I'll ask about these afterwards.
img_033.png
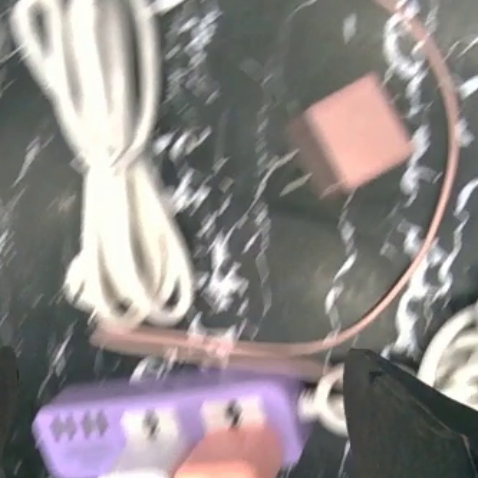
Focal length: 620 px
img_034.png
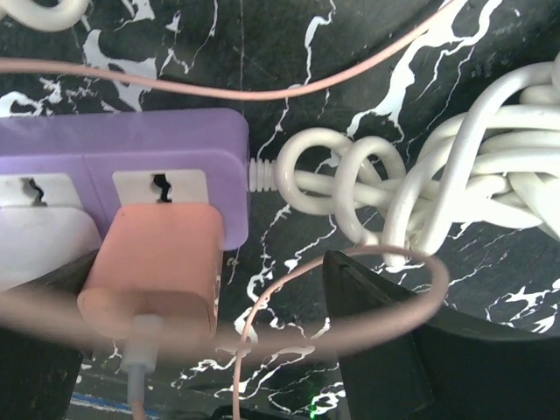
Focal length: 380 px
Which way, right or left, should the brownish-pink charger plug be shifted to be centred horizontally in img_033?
left
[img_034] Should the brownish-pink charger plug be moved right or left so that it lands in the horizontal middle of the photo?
right
